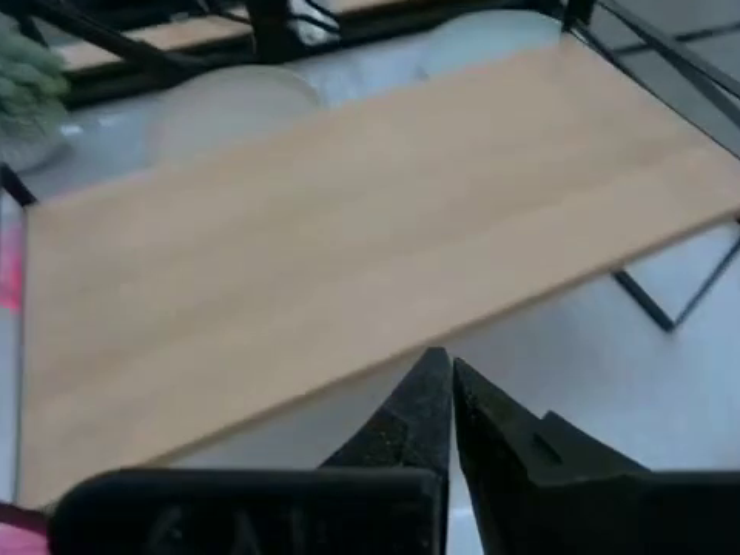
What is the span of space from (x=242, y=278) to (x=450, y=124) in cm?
16.4

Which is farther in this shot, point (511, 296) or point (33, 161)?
point (33, 161)

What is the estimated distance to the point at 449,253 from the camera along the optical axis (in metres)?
0.26

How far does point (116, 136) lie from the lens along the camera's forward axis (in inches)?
23.72

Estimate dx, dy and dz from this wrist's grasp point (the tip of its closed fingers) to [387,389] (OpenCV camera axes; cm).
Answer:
(-0.3, 6.4, 26.3)

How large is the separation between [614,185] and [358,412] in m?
0.23

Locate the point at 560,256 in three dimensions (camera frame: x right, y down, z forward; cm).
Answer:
(9.8, -1.1, 25.3)

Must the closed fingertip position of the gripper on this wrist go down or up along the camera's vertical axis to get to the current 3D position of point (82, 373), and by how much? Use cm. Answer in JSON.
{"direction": "down", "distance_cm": 2.7}

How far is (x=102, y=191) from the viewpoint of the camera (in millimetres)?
318

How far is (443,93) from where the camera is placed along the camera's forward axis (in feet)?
1.11

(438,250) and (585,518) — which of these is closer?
(585,518)

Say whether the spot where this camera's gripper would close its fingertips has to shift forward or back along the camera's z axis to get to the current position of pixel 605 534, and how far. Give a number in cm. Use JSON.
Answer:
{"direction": "back", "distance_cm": 6.9}

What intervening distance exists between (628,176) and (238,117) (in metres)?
0.46

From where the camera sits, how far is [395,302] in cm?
24.8

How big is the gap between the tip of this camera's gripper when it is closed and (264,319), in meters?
0.16

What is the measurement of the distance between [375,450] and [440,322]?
0.18m

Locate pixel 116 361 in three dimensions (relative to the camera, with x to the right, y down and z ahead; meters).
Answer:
(-0.123, 0.041, 0.247)

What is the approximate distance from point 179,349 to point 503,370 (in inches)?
9.04

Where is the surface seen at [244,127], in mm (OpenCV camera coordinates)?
(-145, -174, 585)

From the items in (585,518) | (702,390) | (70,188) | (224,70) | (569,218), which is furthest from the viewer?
(224,70)

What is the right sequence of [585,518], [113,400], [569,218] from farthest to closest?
[569,218] → [113,400] → [585,518]

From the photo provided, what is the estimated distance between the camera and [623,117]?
0.31 meters

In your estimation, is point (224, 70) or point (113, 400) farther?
point (224, 70)

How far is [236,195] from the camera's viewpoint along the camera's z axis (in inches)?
11.95

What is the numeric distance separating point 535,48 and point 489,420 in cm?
35.7

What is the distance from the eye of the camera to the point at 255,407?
0.23 metres

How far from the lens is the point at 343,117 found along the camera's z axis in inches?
13.17
